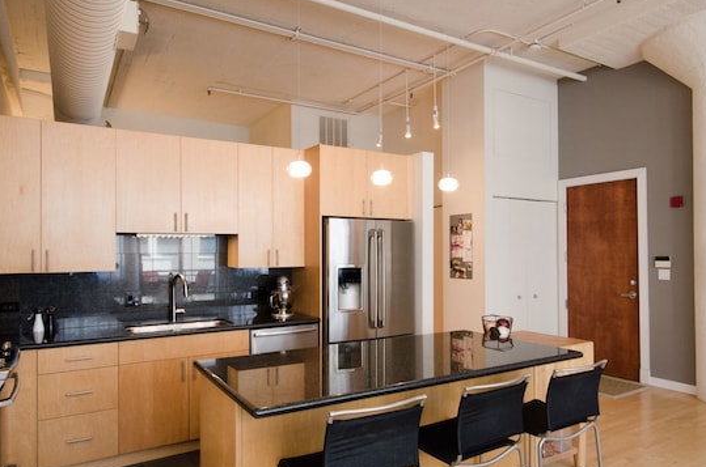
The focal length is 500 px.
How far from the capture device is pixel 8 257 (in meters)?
3.38

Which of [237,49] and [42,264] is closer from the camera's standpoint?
[42,264]

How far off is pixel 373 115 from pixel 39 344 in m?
5.20

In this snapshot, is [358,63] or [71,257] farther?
[358,63]

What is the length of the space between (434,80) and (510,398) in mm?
3971

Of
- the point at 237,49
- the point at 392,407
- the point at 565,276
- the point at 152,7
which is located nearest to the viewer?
the point at 392,407

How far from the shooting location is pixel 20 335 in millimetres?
3520

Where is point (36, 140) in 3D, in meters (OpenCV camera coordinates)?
(-2.11, -0.62, 3.47)

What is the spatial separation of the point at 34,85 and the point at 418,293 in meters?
4.78

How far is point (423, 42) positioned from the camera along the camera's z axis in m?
4.85

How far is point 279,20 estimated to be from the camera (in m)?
4.39

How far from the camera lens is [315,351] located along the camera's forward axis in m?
2.70

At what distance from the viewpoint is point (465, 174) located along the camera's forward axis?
5.54 meters

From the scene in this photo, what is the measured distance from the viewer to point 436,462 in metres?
2.51

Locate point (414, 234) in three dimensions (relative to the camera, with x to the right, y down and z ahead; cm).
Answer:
(58, 1, 468)

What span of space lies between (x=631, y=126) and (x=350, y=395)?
4798mm

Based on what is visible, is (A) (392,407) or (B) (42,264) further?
(B) (42,264)

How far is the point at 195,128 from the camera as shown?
23.6ft

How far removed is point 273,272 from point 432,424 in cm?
263

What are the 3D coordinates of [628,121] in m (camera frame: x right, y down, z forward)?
(2.94, -1.20, 5.28)

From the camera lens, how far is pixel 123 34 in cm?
367

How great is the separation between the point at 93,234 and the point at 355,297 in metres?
2.06

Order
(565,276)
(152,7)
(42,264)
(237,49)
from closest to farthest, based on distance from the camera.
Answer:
(42,264)
(152,7)
(237,49)
(565,276)
